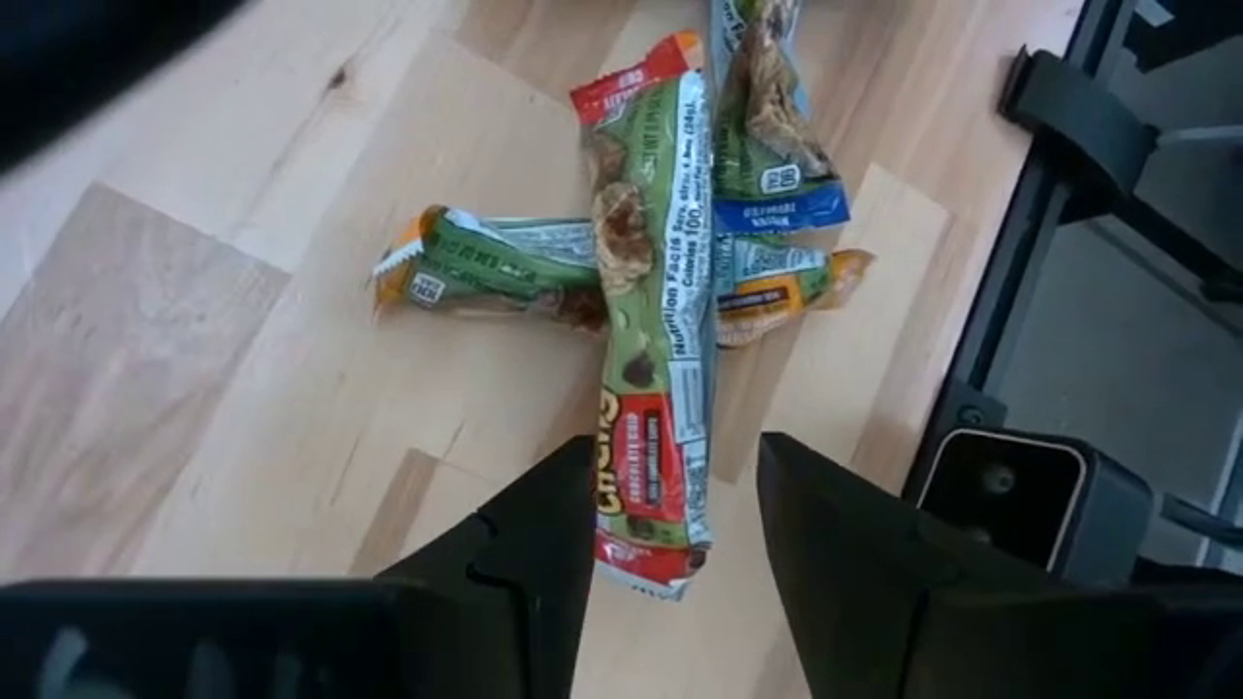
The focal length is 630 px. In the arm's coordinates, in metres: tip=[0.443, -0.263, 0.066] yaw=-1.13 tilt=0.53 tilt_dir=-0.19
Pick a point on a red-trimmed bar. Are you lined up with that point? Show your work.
Red-trimmed bar: at (651, 332)
Spot straight below the gripper: (620, 451)
Gap right in the image ~ 0.004 m
Gap up in the image ~ 0.027 m
Image right, in the arm's axes = (cos(yaw), sin(yaw)) = (cos(-1.13), sin(-1.13)) = (0.427, -0.904)
Image up, in the arm's axes = (-sin(yaw), cos(yaw)) = (0.904, 0.427)
Move = gap right * image right + gap up * image up = 0.004 * (0.427, -0.904) + 0.027 * (0.904, 0.427) = (0.026, 0.008) m
Goal = tip + move = (0.443, -0.263) + (0.026, 0.008) = (0.469, -0.255) m
Length of the move = sqrt(0.026**2 + 0.008**2) = 0.027 m
Lined up (within 0.02 m)? 0.027 >= 0.02, so no
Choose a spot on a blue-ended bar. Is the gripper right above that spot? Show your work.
Blue-ended bar: at (779, 166)
Spot straight below the gripper: (620, 451)
Gap right in the image ~ 0.046 m
Gap up in the image ~ 0.074 m
Image right, in the arm's axes = (cos(yaw), sin(yaw)) = (cos(-1.13), sin(-1.13)) = (0.427, -0.904)
Image up, in the arm's axes = (-sin(yaw), cos(yaw)) = (0.904, 0.427)
Move = gap right * image right + gap up * image up = 0.046 * (0.427, -0.904) + 0.074 * (0.904, 0.427) = (0.087, -0.010) m
Goal = tip + move = (0.443, -0.263) + (0.087, -0.010) = (0.530, -0.273) m
Length of the move = sqrt(0.087**2 + (-0.010)**2) = 0.088 m
Lined up (within 0.02 m)? 0.088 >= 0.02, so no
